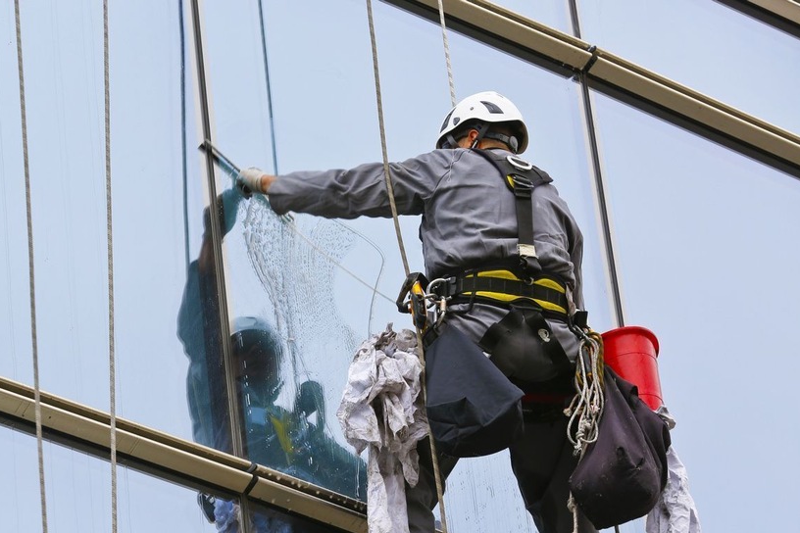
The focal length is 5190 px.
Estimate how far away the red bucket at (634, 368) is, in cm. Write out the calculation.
Edges: (640, 326), (650, 409)
Real size: about 29.1 cm
Apparent size = sqrt((650 - 640)^2 + (409 - 326)^2) = 84 px
Distance = focal length * real size / apparent size = 5190 * 29.1 / 84 = 1798.0 cm
